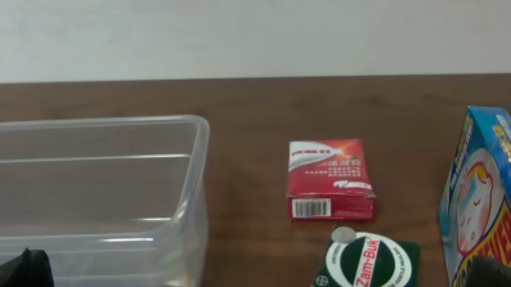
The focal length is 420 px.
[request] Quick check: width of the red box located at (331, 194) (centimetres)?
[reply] About 6.6 centimetres.
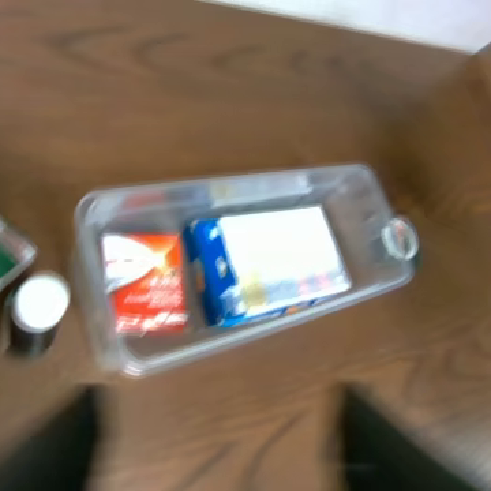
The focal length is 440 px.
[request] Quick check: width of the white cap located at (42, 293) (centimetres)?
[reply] About 3.8 centimetres.
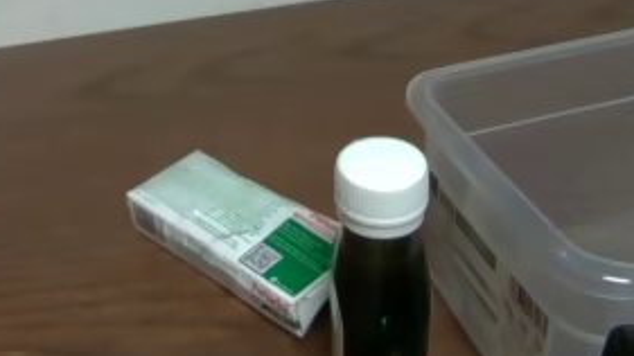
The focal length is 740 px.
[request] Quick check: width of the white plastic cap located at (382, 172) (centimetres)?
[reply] About 2.8 centimetres.
